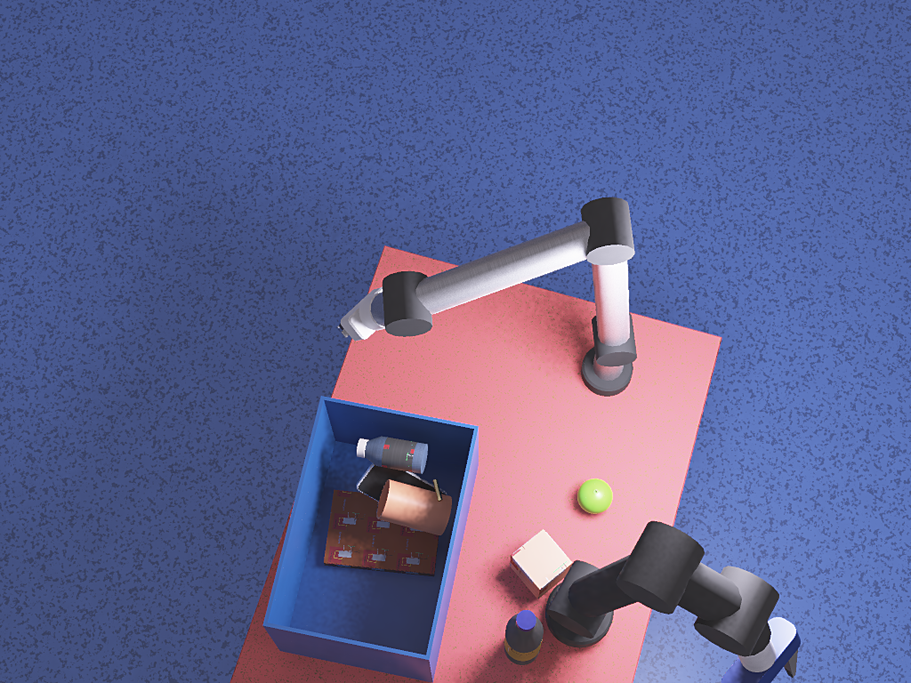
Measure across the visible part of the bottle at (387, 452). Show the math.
Actual size ≈ 11.5 cm
Opposite edges: (358, 447), (426, 459)
Apparent size = √((426 − 358)² + (459 − 447)²) = 69 px
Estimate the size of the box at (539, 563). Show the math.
Actual size ≈ 8.2 cm
Opposite edges: (521, 580), (559, 547)
Apparent size = √((559 − 521)² + (580 − 547)²) = 50 px
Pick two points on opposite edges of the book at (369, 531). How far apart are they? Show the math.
Actual size ≈ 18.7 cm
Opposite edges: (328, 527), (438, 539)
Apparent size = √((438 − 328)² + (539 − 527)²) = 111 px
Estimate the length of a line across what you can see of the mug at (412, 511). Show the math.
Actual size ≈ 6.3 cm
Opposite edges: (409, 526), (419, 488)
Apparent size = √((419 − 409)² + (526 − 488)²) = 39 px
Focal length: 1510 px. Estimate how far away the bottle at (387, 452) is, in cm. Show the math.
Depth = focal length × actual size / apparent size = 1510 × 11.5 / 69 = 251.7 cm
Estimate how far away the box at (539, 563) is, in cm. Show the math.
Depth = focal length × actual size / apparent size = 1510 × 8.2 / 50 = 247.6 cm
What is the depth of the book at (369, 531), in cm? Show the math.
Depth = focal length × actual size / apparent size = 1510 × 18.7 / 111 = 254.4 cm
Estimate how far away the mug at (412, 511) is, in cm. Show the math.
Depth = focal length × actual size / apparent size = 1510 × 6.3 / 39 = 243.9 cm
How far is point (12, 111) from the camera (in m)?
3.766
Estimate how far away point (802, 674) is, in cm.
323.4
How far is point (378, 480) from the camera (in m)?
2.508
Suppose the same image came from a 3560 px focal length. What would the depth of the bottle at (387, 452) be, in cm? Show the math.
Depth = focal length × actual size / apparent size = 3560 × 11.5 / 69 = 593.3 cm
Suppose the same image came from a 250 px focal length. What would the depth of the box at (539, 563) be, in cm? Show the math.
Depth = focal length × actual size / apparent size = 250 × 8.2 / 50 = 41.0 cm
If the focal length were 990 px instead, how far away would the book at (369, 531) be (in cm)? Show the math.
Depth = focal length × actual size / apparent size = 990 × 18.7 / 111 = 166.8 cm
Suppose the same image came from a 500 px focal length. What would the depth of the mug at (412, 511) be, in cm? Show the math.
Depth = focal length × actual size / apparent size = 500 × 6.3 / 39 = 80.8 cm
